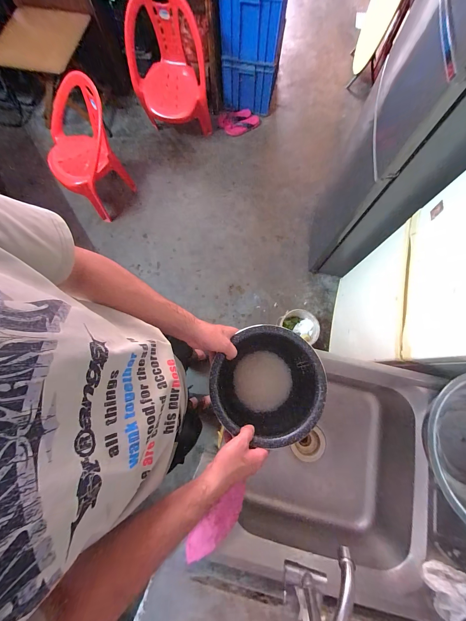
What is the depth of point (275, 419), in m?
0.475
